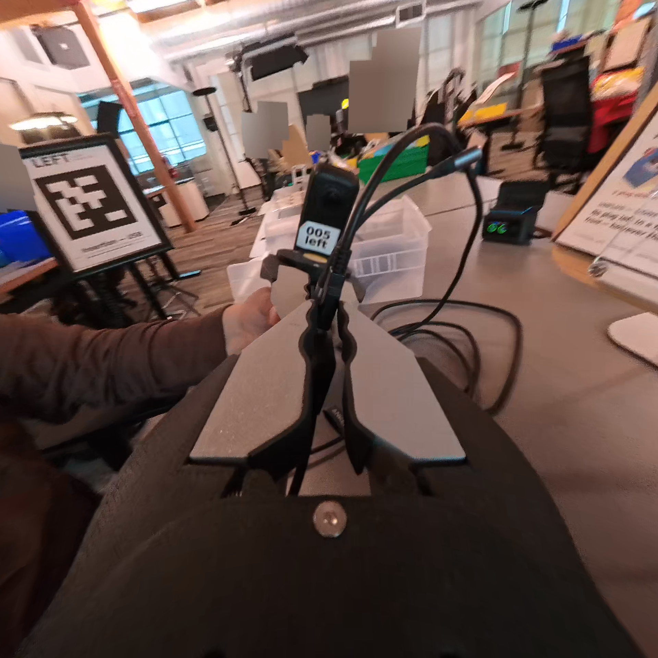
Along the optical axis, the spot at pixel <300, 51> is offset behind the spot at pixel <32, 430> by 90.9 centimeters.
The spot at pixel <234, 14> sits 469.6 centimeters from the camera.
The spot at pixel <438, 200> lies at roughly 78.9 centimeters from the camera.
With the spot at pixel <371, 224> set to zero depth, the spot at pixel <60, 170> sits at 11.3 centimeters.
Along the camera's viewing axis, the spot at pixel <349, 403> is 7.8 centimeters out.
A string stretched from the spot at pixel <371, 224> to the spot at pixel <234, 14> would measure 682.4 centimeters.
